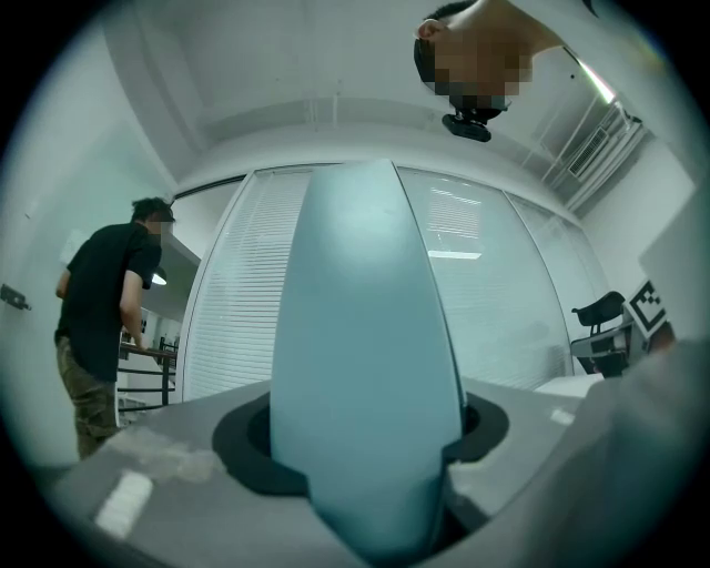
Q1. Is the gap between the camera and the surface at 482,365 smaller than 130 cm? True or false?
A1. true

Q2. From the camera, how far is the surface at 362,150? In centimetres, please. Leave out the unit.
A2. 110.1

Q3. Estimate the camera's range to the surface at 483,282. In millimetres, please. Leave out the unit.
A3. 722

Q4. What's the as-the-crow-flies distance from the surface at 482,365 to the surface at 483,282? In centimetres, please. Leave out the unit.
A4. 39.7

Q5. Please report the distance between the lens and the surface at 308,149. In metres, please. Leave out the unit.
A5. 1.082

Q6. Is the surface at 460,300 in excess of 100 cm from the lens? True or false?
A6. false

